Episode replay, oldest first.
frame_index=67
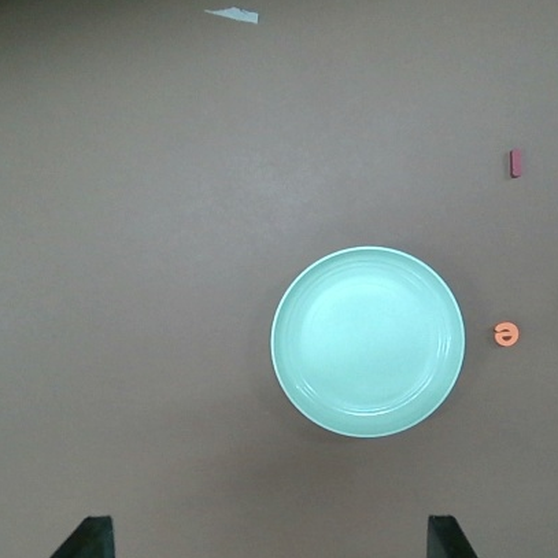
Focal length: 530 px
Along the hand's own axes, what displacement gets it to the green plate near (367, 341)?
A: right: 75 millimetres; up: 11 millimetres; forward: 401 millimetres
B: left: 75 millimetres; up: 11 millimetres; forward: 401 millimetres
A
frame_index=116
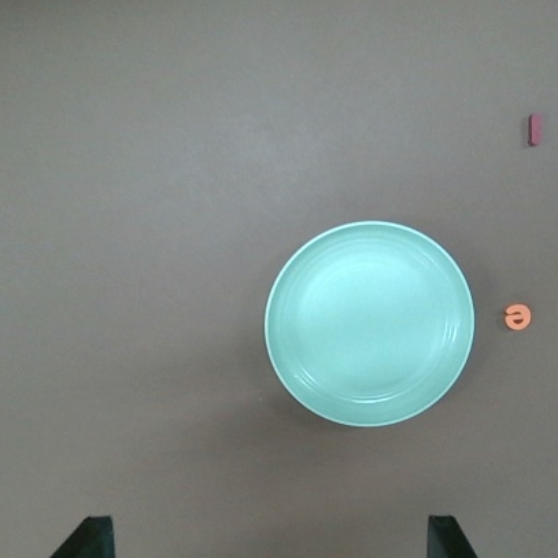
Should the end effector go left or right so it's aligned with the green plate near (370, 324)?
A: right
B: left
A
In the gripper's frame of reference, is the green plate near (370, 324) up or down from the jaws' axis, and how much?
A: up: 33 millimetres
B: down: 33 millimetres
A
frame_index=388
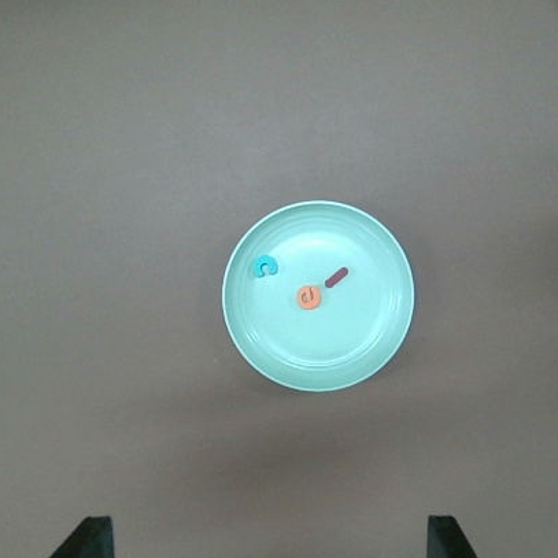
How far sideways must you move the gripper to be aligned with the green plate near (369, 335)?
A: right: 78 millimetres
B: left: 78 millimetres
A
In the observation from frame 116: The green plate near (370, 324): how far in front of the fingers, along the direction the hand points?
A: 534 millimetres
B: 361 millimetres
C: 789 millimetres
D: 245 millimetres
B
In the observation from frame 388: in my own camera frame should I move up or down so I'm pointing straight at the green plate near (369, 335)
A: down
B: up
B
